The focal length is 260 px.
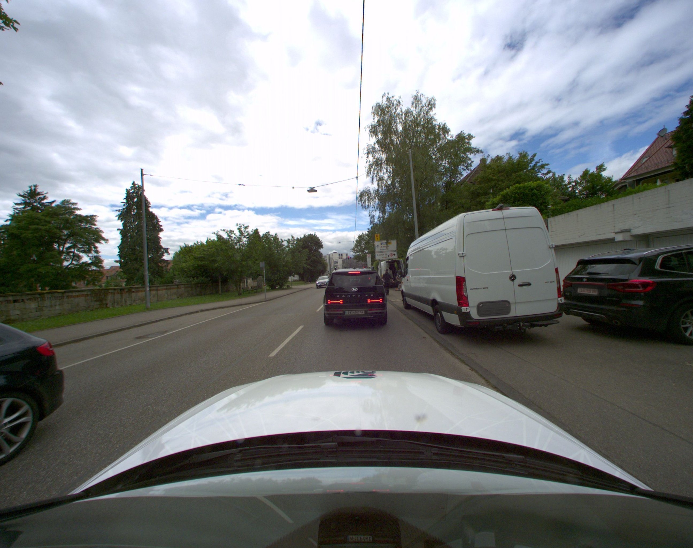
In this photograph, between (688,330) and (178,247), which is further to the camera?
(178,247)

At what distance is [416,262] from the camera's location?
8.21 m

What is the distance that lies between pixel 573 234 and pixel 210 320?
50.9ft

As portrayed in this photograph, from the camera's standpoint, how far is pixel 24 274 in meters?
36.8

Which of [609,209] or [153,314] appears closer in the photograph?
[609,209]

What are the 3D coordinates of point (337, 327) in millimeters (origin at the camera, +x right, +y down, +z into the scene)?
(-390, 1469, 7083)

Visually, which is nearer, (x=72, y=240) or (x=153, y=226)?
(x=72, y=240)

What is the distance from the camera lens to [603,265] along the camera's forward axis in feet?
19.1

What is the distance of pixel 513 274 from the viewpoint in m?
4.87

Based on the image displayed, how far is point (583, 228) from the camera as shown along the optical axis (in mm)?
10351

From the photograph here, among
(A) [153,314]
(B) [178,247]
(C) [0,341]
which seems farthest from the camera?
(B) [178,247]

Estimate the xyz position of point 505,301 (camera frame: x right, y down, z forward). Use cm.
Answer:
(286, 53, 480)

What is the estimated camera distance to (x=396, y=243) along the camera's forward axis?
77.9 feet

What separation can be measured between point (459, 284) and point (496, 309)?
81 centimetres

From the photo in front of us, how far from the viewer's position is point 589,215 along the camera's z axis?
10.1 metres

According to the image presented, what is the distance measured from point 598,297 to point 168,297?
26.5 m

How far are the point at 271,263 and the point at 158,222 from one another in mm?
31197

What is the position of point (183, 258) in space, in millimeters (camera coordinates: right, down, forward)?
(-19042, -1550, 29339)

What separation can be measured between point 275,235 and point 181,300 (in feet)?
49.1

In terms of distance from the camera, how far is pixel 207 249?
1013 inches

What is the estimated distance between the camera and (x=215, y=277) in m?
30.3

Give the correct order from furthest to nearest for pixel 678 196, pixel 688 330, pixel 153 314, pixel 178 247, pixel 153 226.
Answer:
pixel 153 226 → pixel 178 247 → pixel 153 314 → pixel 678 196 → pixel 688 330

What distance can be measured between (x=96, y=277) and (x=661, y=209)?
216ft
